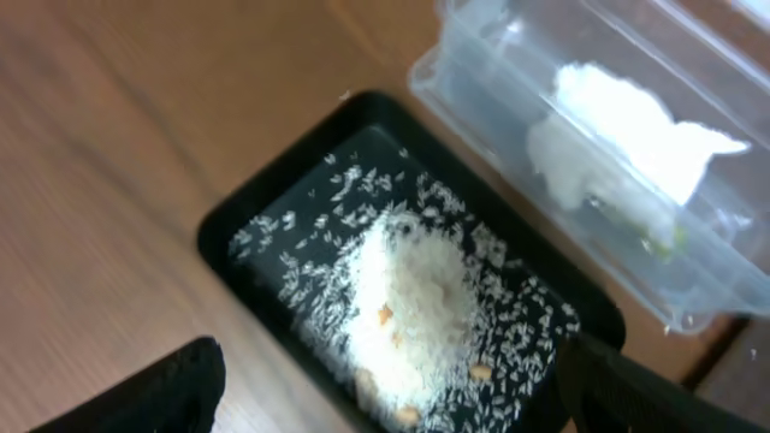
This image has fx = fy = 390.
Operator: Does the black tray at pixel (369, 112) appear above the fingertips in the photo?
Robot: Yes.
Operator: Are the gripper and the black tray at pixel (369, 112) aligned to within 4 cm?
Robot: yes
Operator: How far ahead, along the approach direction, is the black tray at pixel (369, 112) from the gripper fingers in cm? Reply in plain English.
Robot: About 27.3 cm along the axis.
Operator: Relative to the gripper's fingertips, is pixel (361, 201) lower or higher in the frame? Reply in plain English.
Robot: Pixel (361, 201) is higher in the frame.
